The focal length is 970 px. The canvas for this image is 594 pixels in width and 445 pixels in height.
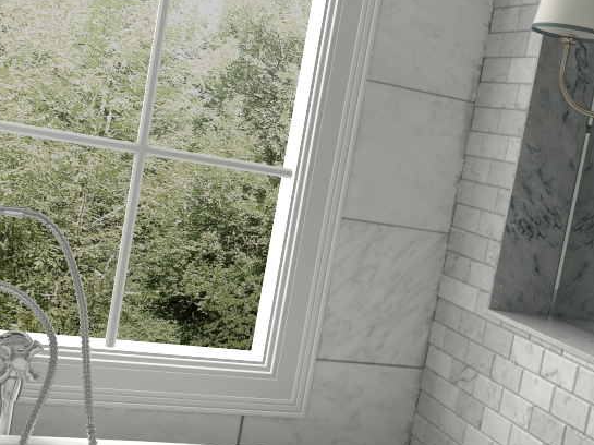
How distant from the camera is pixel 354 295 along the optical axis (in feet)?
8.50

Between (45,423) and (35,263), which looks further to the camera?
(35,263)

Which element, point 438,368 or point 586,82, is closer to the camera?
point 586,82

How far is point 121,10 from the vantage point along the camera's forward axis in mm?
7269

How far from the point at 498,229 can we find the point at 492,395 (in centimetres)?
42

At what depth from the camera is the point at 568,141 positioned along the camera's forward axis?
2.41 meters

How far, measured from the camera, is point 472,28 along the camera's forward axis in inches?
102

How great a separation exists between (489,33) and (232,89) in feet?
16.9

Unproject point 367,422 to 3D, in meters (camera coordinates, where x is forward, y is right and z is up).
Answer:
(2.66, 0.20, -0.55)

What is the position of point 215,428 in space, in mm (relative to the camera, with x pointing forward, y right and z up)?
(2522, -211, -534)

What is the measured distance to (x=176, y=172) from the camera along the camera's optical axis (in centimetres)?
758

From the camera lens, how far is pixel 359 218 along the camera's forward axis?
2563mm

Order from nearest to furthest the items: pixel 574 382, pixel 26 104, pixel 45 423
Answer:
pixel 574 382
pixel 45 423
pixel 26 104

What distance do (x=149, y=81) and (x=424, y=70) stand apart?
0.72m

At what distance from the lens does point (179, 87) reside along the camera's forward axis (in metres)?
7.49

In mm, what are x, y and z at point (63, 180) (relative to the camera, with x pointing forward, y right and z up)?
(7320, -1724, 310)

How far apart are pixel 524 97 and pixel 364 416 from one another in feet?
3.17

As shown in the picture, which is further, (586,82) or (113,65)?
(113,65)

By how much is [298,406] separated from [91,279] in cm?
515

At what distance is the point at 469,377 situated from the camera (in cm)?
246

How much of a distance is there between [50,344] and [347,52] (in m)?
1.02

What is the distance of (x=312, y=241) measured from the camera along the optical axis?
99.5 inches

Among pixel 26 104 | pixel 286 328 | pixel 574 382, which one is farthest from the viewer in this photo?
pixel 26 104
